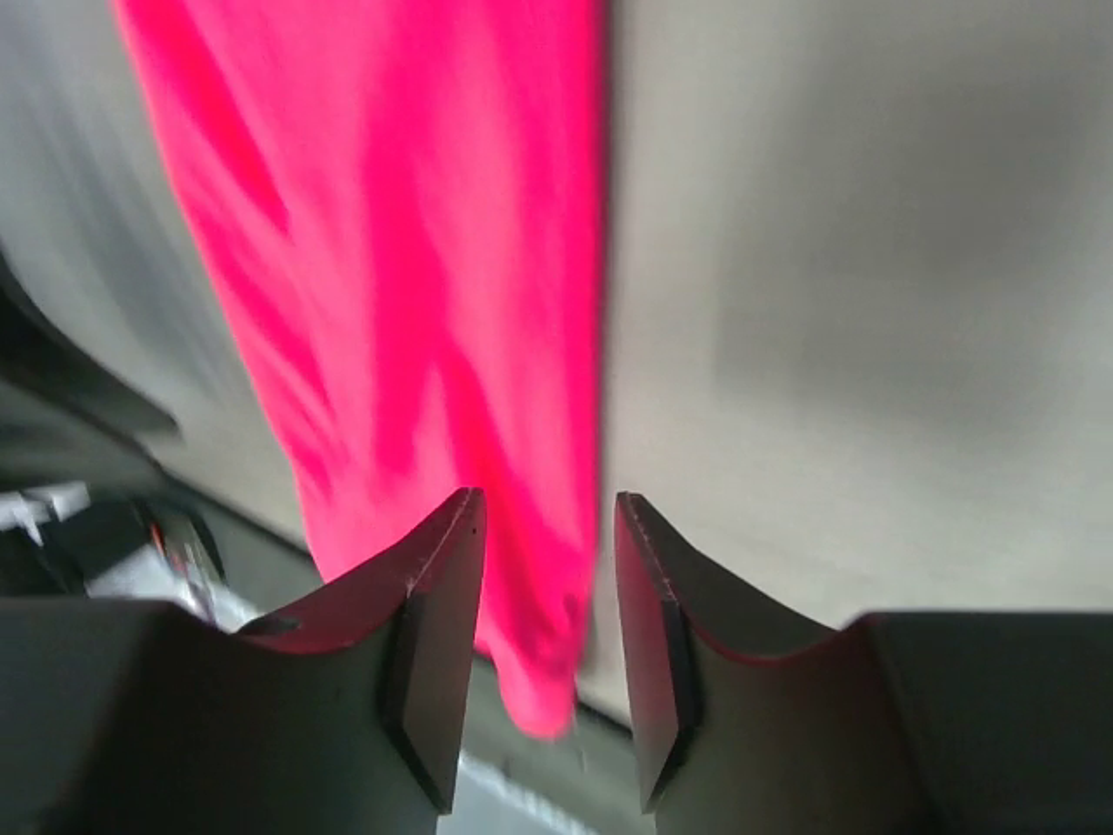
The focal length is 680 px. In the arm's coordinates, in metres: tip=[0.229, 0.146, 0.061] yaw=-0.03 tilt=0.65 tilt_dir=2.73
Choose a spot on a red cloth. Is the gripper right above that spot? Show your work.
Red cloth: at (385, 160)
Where the gripper would land: (657, 391)
Offset right in the picture ≈ -0.085 m
Offset up in the picture ≈ 0.047 m
Picture right, in the arm's axes = (cos(yaw), sin(yaw)) = (cos(-0.03), sin(-0.03)) = (1.000, -0.030)
Picture up, in the arm's axes = (-sin(yaw), cos(yaw)) = (0.030, 1.000)
Move = offset right × picture right + offset up × picture up = -0.085 × (1.000, -0.030) + 0.047 × (0.030, 1.000) = (-0.084, 0.050) m
New position = tip + move = (0.229, 0.146) + (-0.084, 0.050) = (0.145, 0.196) m
Length of the move = √((-0.084)² + 0.050²) = 0.098 m
Lined up (within 0.02 m)? 0.098 ≥ 0.02, so no
